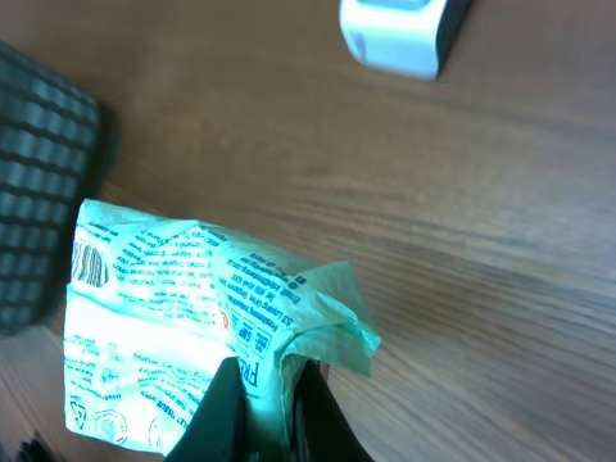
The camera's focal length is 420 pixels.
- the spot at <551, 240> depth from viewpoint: 31.4 centimeters.
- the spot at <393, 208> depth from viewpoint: 37.2 centimeters.
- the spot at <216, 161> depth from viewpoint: 47.7 centimeters.
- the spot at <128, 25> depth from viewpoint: 60.2 centimeters.
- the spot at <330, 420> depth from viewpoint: 6.7 centimeters.
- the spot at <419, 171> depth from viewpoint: 36.7 centimeters.
